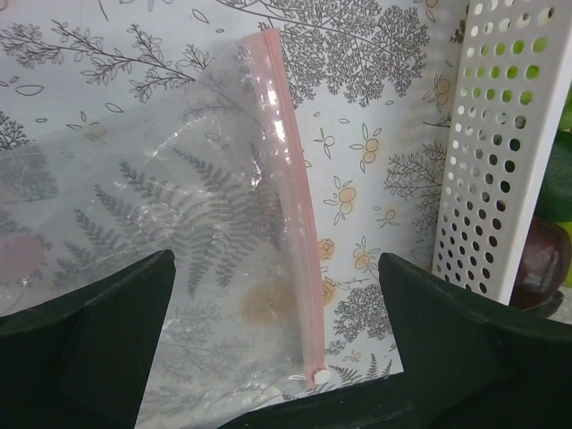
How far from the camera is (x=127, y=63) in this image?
169mm

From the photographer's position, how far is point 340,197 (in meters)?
0.240

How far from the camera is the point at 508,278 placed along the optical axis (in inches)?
7.49

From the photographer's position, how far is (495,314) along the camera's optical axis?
0.082 m

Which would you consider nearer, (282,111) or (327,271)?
(282,111)

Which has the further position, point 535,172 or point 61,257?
point 61,257

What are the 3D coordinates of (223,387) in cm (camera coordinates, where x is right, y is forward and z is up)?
(-4.4, 28.0, -13.6)

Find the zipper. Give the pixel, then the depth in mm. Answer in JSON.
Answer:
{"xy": [290, 224], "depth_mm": 237}

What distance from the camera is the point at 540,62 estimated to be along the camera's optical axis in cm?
15.3

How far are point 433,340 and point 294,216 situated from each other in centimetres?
14.5

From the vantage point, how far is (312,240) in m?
0.248

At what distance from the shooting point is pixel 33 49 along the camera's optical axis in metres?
0.156

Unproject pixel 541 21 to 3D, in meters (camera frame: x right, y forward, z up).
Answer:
(0.114, 0.151, 0.085)

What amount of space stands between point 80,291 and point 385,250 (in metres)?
0.225

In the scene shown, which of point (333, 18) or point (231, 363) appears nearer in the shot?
point (333, 18)

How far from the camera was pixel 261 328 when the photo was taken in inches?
10.50

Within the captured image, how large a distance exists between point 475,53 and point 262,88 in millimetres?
124

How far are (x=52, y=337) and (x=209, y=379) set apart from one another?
0.741 ft
